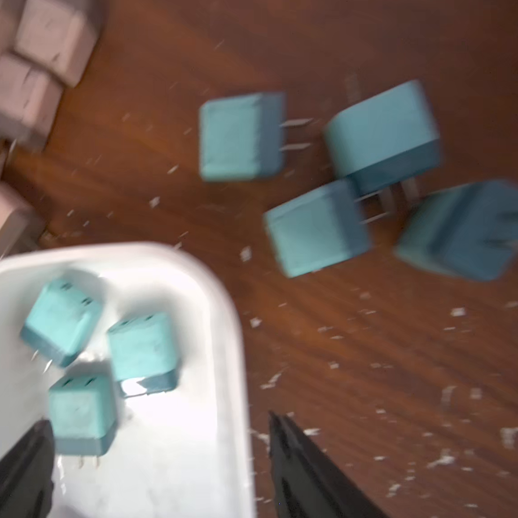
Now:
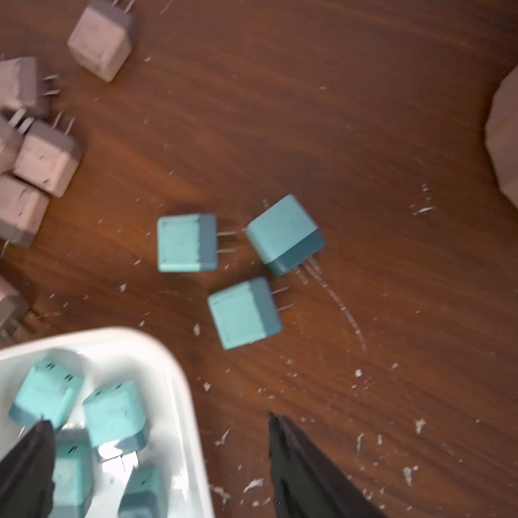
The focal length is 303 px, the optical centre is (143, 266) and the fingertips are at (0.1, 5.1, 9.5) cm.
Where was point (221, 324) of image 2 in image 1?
[283, 244]
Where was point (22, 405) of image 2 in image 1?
[34, 327]
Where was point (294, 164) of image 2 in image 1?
[398, 23]
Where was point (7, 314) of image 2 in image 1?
[18, 232]
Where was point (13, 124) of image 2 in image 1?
out of view
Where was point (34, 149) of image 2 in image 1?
[38, 13]
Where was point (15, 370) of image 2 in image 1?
[26, 289]
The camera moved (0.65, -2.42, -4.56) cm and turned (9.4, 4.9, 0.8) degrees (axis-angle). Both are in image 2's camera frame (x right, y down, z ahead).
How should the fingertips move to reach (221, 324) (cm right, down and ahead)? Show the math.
In image 1: (283, 244)
Lens distortion: small, but non-square pixels can throw off triangulation
Depth by eye ≈ 22.8 cm
Right of the camera ≈ 5.8 cm
Down from the camera ≈ 4.1 cm
Offset = (right, down, depth) - fingertips = (5.8, 4.1, 22.8) - (0.1, 5.1, 9.5) = (5.7, -1.0, 13.3) cm
Between the fingers? no
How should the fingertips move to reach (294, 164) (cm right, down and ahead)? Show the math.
In image 1: (398, 23)
Lens distortion: small
With the camera's turn undone = (398, 23) rotated by (-9.4, -4.9, -0.8) degrees = (332, 104)
Parallax in y = 104 - 164 = -60 px
Pixels from centre = 104 - 266 = -162 px
Depth = (focal length × move down - pixels from centre × move ahead) / parallax = (303 × (-2.42) - (-162) × (-4.56)) / (-60) = (-733.26 - 738.72) / (-60) = -1471.98 / (-60) = 24.5 cm
Right of the camera ≈ 12.1 cm
Down from the camera ≈ -7.7 cm
Offset = (right, down, depth) - fingertips = (12.1, -7.7, 24.5) - (0.1, 5.1, 9.5) = (12.0, -12.8, 15.0) cm
Between the fingers? no
